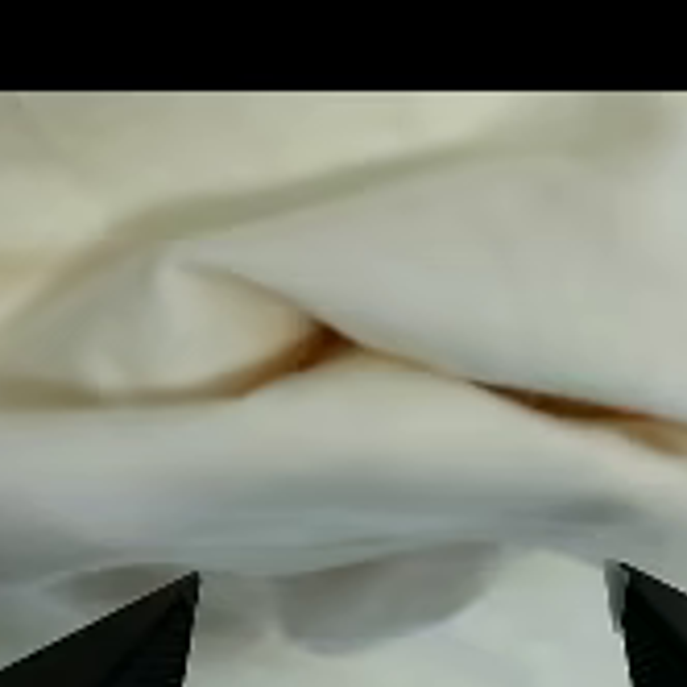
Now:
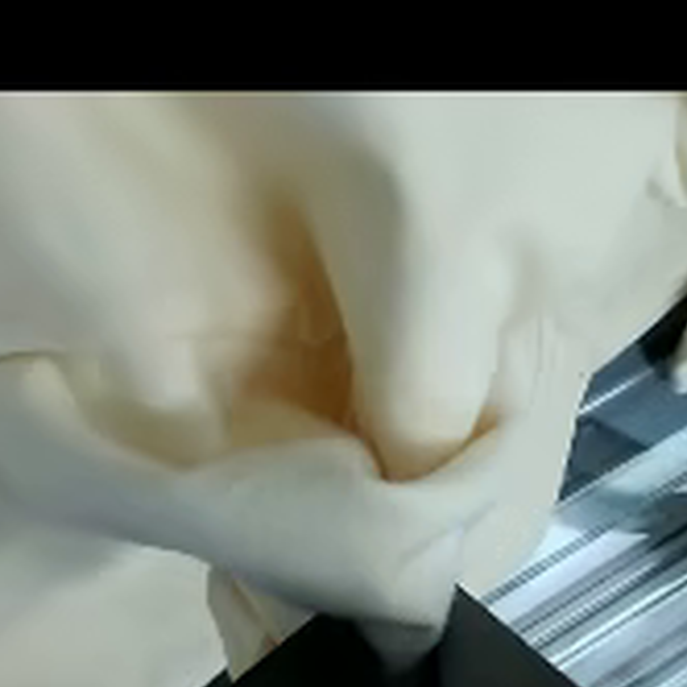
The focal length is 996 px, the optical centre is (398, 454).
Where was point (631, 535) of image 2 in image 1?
out of view
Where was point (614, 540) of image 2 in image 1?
out of view
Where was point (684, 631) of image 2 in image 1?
out of view
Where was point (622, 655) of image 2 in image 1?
out of view
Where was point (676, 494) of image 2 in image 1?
out of view
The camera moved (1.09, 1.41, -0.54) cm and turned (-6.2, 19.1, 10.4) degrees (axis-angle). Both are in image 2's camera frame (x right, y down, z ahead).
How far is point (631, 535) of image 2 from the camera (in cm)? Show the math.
In image 1: out of view, so can't triangulate
Estimated depth ≈ 45.3 cm
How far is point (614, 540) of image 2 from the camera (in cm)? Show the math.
In image 1: out of view, so can't triangulate
Estimated depth ≈ 44.7 cm
